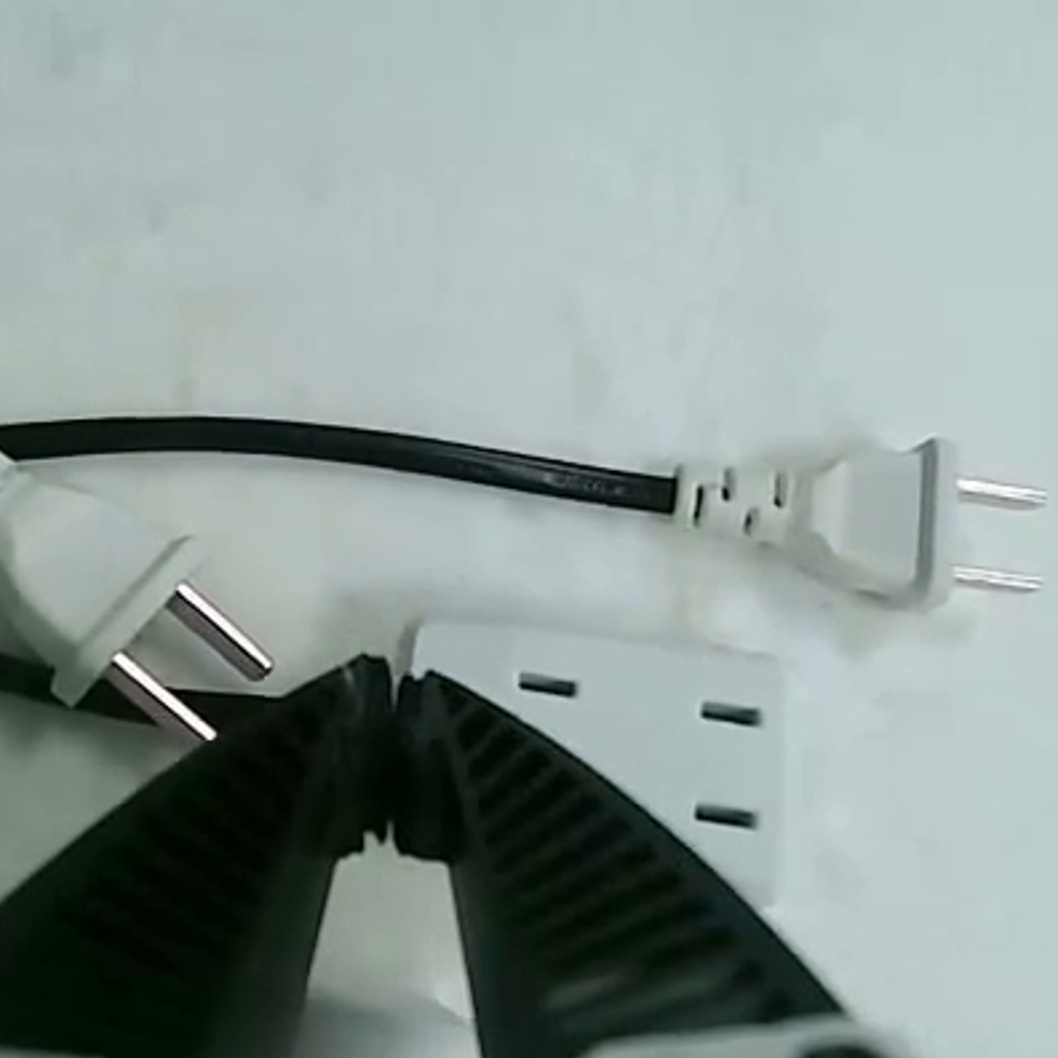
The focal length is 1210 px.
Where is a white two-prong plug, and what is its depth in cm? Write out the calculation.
Position in the image: (866, 519)
Edges: (855, 450), (871, 596)
Size in the image = sqrt((871 - 855)^2 + (596 - 450)^2) = 147 px
Physical size ≈ 2.1 cm
Depth = focal length * physical size / size in the image = 1210 * 2.1 / 147 = 17.3 cm
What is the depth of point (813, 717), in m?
0.173
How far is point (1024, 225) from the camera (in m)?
0.201
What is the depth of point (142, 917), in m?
0.093
